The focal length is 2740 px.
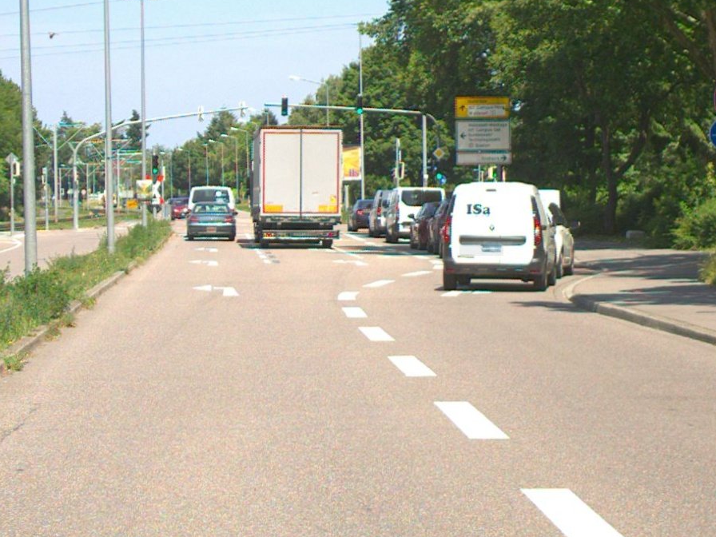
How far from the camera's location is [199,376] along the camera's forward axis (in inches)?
920

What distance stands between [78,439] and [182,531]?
15.9 ft

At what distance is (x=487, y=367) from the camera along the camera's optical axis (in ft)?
82.3

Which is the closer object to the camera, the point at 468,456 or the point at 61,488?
the point at 61,488

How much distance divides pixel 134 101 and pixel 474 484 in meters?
53.1

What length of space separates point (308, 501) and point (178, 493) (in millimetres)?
701

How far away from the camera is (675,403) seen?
20563 millimetres

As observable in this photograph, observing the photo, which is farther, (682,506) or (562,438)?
(562,438)

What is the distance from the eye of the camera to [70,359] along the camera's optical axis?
25.8m

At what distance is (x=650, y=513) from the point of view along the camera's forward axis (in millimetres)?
13583

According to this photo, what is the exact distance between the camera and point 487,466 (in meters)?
15.9

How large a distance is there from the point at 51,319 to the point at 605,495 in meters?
16.3

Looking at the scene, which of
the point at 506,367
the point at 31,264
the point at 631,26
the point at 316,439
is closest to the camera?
the point at 316,439

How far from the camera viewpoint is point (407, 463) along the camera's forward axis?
15.9m

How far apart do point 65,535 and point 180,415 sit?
6.48 meters

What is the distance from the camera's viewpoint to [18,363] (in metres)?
23.9

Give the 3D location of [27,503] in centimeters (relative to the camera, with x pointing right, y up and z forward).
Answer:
(-166, -117, 1369)

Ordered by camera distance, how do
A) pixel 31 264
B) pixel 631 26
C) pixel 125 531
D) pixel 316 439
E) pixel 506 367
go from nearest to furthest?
pixel 125 531 < pixel 316 439 < pixel 506 367 < pixel 31 264 < pixel 631 26

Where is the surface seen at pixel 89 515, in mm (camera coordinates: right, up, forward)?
(-1306, -1192, 13269)

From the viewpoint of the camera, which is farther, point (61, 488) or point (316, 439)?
point (316, 439)

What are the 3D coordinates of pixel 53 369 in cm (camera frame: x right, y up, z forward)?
(-271, -90, 2435)

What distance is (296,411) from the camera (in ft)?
64.7

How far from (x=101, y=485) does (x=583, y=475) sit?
2731 millimetres
